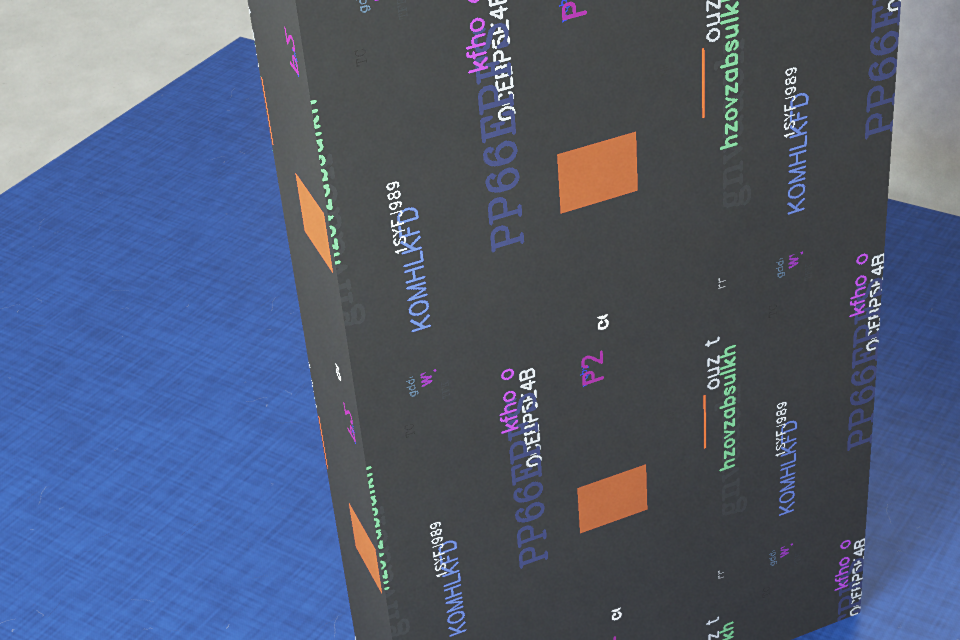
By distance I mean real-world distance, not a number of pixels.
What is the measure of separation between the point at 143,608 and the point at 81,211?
315 millimetres

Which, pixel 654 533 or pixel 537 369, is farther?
pixel 654 533

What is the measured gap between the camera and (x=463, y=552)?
0.569 meters

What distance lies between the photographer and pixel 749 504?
612 millimetres

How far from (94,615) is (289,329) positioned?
19.6 centimetres

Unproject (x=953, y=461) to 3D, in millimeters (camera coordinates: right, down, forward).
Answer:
(197, 59, 736)

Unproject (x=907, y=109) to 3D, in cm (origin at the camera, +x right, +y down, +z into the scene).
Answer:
(22.2, -10.9, 91.9)

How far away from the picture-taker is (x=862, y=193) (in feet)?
1.825

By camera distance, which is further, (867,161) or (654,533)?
(654,533)

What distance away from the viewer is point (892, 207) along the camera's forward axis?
0.895 metres

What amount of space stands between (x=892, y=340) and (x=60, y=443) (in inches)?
14.91

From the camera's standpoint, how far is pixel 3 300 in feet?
2.917

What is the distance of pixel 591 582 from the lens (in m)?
0.601

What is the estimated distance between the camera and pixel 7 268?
0.913 meters

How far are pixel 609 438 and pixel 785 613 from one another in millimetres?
130

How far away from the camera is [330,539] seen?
0.727 m

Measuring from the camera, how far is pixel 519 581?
0.586 m

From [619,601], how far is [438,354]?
0.139 m

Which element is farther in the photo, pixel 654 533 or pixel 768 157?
pixel 654 533

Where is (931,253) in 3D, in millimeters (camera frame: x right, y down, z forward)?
(219, -32, 859)

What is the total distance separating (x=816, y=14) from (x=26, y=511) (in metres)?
0.416
